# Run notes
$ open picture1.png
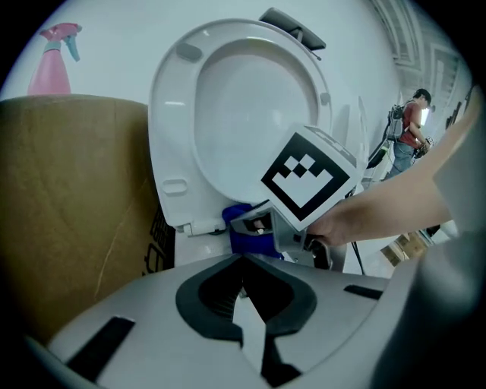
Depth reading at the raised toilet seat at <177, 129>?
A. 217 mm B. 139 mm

B.

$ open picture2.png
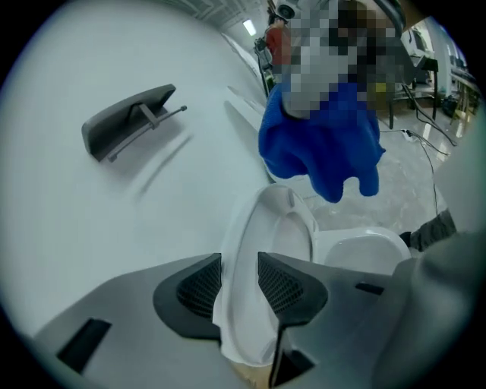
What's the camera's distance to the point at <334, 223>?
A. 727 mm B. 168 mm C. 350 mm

A.

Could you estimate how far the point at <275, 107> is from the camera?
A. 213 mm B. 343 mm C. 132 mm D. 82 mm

D.

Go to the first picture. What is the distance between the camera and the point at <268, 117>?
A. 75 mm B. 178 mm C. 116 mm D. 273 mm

B.

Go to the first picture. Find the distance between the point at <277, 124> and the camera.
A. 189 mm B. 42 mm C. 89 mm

A.

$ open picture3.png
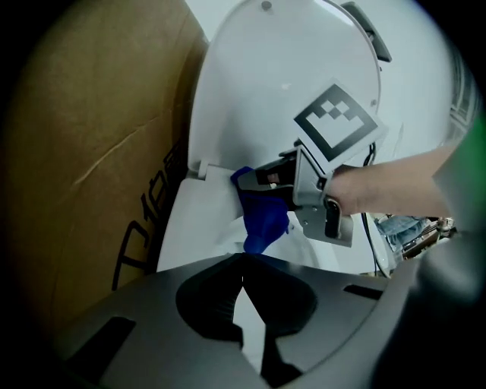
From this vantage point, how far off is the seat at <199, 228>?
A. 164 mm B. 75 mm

A.

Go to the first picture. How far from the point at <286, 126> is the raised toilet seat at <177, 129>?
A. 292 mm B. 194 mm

B.

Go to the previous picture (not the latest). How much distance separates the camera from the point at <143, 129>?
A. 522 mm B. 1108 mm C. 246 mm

C.

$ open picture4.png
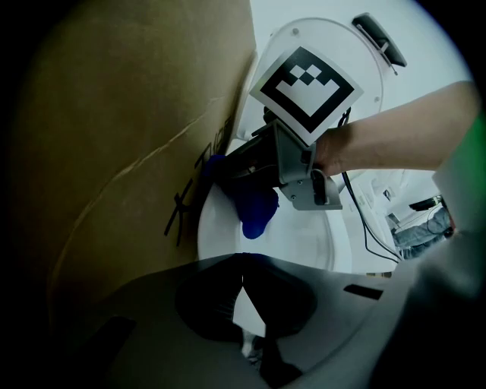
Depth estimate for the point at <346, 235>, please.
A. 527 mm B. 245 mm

B.

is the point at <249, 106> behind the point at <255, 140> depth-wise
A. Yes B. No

A.

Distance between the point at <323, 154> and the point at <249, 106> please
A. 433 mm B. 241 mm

B.

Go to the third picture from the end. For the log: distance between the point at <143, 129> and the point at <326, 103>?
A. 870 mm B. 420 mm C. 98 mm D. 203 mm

B.

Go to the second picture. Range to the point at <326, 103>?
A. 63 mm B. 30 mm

A.

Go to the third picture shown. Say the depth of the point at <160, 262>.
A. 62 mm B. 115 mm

B.

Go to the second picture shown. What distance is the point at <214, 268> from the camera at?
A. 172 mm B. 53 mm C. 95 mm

C.

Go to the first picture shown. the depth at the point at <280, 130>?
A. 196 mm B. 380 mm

A.

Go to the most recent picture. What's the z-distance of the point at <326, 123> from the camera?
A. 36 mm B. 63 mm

B.

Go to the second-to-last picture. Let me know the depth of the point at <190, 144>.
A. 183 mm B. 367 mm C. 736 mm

A.

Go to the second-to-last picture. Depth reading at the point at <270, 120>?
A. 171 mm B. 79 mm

A.

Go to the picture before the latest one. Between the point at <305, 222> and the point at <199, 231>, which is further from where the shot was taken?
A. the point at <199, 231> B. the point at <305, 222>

A.

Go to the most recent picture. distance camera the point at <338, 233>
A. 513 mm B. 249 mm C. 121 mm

B.

